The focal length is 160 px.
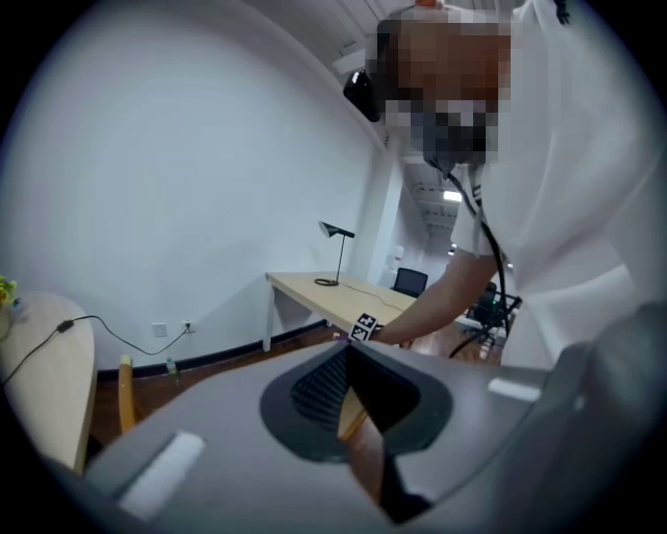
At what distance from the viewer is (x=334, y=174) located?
141.8 cm

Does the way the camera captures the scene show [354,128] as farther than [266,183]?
Yes

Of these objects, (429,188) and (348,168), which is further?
(429,188)

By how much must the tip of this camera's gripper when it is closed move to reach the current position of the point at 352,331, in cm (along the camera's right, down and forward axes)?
(4.4, 16.1, 36.1)

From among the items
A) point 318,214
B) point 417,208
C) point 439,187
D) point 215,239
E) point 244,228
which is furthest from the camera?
point 417,208

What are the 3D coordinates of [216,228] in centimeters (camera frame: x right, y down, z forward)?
(-71.9, -20.6, 79.6)

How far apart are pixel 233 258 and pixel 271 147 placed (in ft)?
2.628

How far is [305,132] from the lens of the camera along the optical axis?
105.2 cm

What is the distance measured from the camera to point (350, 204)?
68.28 inches

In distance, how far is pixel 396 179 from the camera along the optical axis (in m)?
2.058

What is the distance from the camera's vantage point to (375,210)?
6.446ft

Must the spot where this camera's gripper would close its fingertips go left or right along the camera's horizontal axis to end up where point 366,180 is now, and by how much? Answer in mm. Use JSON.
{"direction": "right", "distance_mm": 375}

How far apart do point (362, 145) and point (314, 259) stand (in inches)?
58.51

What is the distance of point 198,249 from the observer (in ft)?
2.428

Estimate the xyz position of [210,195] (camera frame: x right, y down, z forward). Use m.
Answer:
(-0.725, -0.389, 0.718)

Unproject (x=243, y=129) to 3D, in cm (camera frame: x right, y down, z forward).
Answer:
(-58.4, -83.8, 72.2)

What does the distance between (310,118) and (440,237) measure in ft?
16.047

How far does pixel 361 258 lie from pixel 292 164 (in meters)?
1.365

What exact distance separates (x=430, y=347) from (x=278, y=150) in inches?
107.94

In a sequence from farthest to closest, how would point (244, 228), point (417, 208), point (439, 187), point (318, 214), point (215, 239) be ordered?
point (417, 208) → point (439, 187) → point (318, 214) → point (244, 228) → point (215, 239)

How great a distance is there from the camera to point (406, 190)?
3.181m

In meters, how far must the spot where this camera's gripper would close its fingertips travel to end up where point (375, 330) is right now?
0.389

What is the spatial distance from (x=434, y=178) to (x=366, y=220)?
2.451 m

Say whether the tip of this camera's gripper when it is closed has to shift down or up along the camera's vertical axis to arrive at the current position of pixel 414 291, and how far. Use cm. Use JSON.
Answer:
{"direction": "down", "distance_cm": 35.3}

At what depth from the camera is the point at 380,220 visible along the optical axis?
1934 millimetres

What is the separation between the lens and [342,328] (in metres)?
0.694
